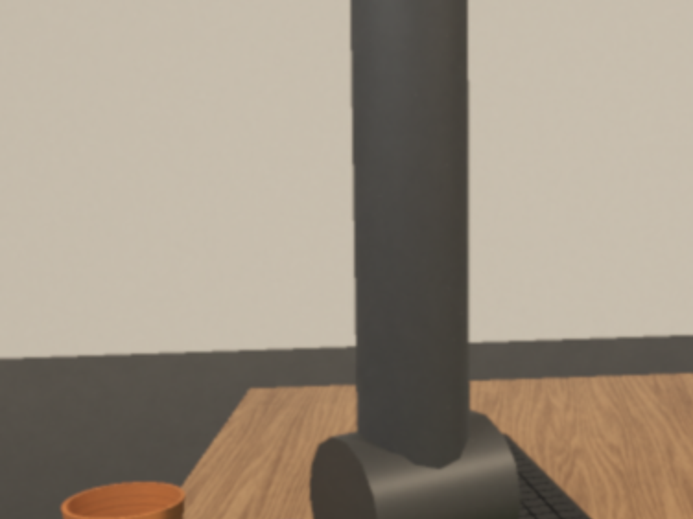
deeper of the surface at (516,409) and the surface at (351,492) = The surface at (516,409)
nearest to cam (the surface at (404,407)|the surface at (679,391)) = The surface at (404,407)
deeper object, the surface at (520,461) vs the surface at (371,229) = The surface at (520,461)
